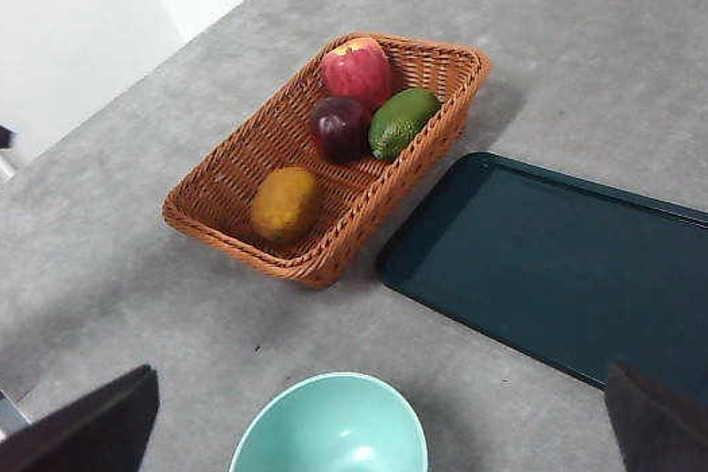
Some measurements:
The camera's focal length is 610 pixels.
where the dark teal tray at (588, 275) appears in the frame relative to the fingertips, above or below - above
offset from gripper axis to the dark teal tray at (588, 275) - right 5.9 inches, down 4.6 inches
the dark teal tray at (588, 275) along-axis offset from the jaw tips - 11.8 inches
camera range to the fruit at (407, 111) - 21.2 inches
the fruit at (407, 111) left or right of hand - right
